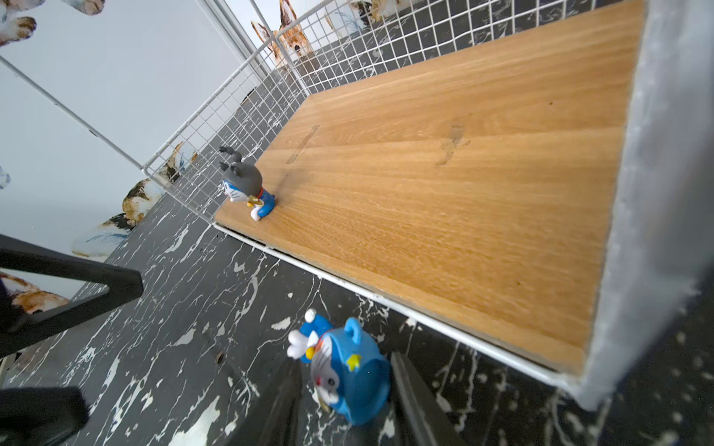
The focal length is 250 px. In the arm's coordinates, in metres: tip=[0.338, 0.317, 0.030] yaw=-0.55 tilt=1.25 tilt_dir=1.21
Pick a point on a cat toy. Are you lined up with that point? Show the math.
Cat toy: at (241, 175)
Going straight down, the gripper lands at: (348, 368)
Offset right in the image ~ -0.069 m
Offset up in the image ~ 0.116 m
Image right, in the arm's axes = (cos(yaw), sin(yaw)) = (cos(-0.55), sin(-0.55)) = (0.853, -0.523)
Image up, in the arm's axes = (-sin(yaw), cos(yaw)) = (0.523, 0.853)
Move = offset right * image right + offset up * image up = -0.069 * (0.853, -0.523) + 0.116 * (0.523, 0.853) = (0.002, 0.135) m
New position = tip + move = (0.338, 0.317) + (0.002, 0.135) = (0.340, 0.452) m
Length of the move = sqrt(0.002**2 + 0.135**2) = 0.135 m
Lined up (within 0.02 m)? 0.135 >= 0.02, so no
